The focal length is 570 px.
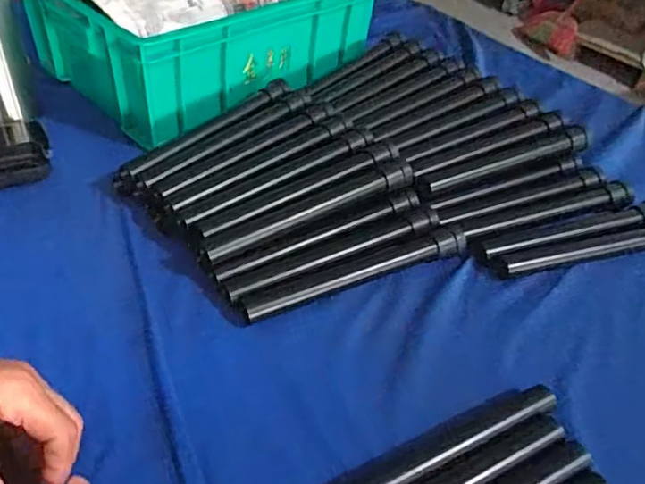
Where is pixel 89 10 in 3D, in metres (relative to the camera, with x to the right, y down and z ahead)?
(-0.265, -0.264, 0.648)

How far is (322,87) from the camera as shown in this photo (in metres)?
0.755

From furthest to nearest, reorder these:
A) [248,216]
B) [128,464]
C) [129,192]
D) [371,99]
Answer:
[371,99] → [129,192] → [248,216] → [128,464]

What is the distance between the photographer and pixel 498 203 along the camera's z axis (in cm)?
65.7

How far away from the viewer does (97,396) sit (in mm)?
442

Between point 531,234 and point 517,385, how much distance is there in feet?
0.635

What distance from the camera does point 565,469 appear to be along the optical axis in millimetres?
426

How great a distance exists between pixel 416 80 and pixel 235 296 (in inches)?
17.27

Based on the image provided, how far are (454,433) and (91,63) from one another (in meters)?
0.624

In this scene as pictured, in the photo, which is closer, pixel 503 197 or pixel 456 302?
pixel 456 302

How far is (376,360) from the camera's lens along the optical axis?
0.504 meters

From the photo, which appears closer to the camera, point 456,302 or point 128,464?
point 128,464

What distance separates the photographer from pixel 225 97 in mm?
736

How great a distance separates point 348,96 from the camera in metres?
0.746

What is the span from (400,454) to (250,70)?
0.513m

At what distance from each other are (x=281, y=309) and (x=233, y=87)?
0.342 meters

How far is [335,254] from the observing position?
567 millimetres

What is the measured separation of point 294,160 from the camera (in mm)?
633

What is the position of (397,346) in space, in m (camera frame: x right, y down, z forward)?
(0.068, 0.095, 0.518)

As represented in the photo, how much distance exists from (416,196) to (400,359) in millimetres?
209

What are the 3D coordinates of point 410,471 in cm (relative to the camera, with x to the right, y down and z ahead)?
(6.4, 16.8, 41.5)

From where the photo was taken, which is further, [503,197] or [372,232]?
[503,197]

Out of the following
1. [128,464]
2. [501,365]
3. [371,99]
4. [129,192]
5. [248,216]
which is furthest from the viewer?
[371,99]
